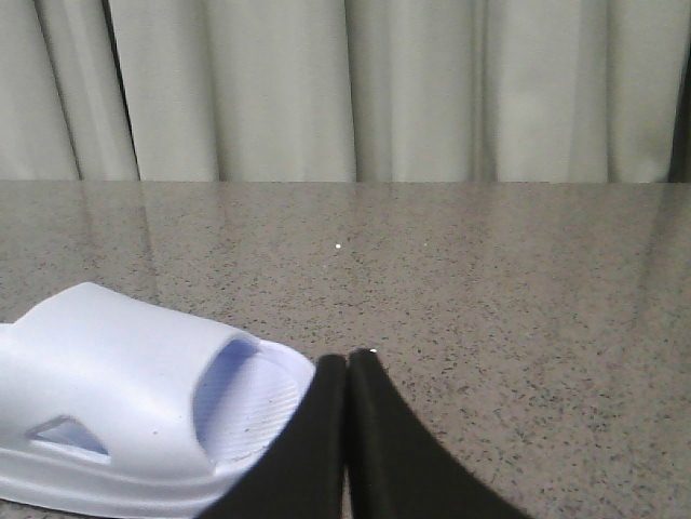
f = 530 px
please estimate depth for the slipper at [140, 400]
A) 20.0 cm
B) 34.7 cm
C) 60.2 cm
Answer: A
In terms of distance from the camera, does the spot at pixel [315, 269] exceed the spot at pixel [212, 165]?
A) Yes
B) No
Answer: B
Could you estimate how far the spot at pixel [526, 447] is from the camera?
A) 22.8 cm
B) 44.5 cm
Answer: A
Give an estimate of the distance between the spot at pixel [315, 269] and the slipper at [140, 400].
A) 45.7 cm
B) 9.8 cm
C) 21.2 cm
D) 4.6 cm
Answer: C
What's the distance to the spot at pixel [266, 471] from the camera position?
A) 3.6 cm
B) 7.2 cm
Answer: B
Tell me: the spot at pixel [531, 104] or the spot at pixel [212, 311], which is nearer the camera?
A) the spot at pixel [531, 104]
B) the spot at pixel [212, 311]
Answer: B
Give me the depth of the spot at pixel [289, 241].
A) 45.7 cm
B) 22.5 cm
Answer: A
Work out how far the spot at pixel [526, 447] is from the spot at pixel [212, 165].
A) 390.9 cm
B) 101.5 cm
C) 51.7 cm
D) 199.2 cm
Answer: C
